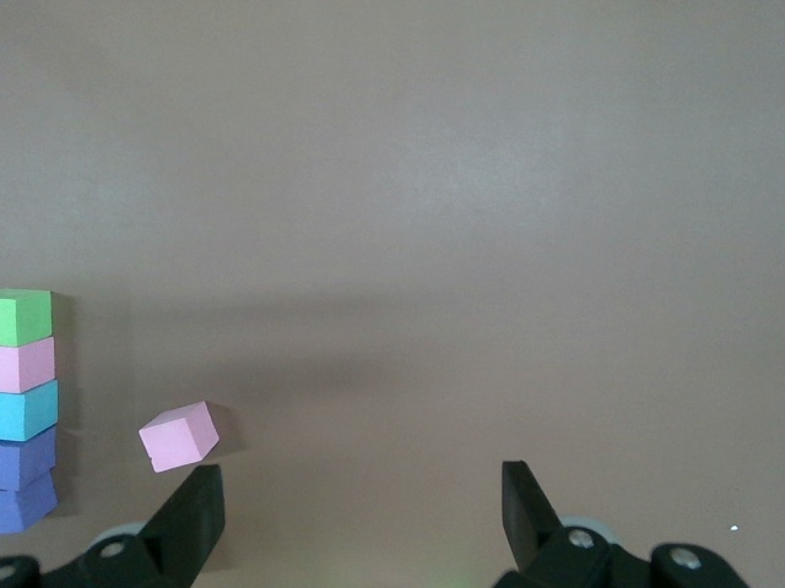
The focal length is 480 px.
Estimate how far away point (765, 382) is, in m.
0.622
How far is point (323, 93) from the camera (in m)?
0.581
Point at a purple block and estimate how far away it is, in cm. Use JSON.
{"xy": [26, 459], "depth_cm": 60.1}
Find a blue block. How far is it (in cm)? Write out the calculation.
Location: (28, 413)
Opposite edges: (28, 391), (28, 439)
Span in the image = 439 - 391 = 48 px
Actual span ≈ 6.2 cm
Distance = focal length · actual span / span in the image = 480 · 6.2 / 48 = 62.0 cm
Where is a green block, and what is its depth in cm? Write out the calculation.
Location: (26, 309)
Opposite edges: (26, 290), (26, 343)
Span in the image = 343 - 290 = 53 px
Actual span ≈ 6.8 cm
Distance = focal length · actual span / span in the image = 480 · 6.8 / 53 = 61.6 cm
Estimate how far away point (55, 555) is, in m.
0.684
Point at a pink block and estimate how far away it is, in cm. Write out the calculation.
Location: (180, 435)
Opposite edges: (169, 410), (189, 463)
Span in the image = √((189 - 169)² + (463 - 410)²) = 57 px
Actual span ≈ 7.5 cm
Distance = focal length · actual span / span in the image = 480 · 7.5 / 57 = 63.2 cm
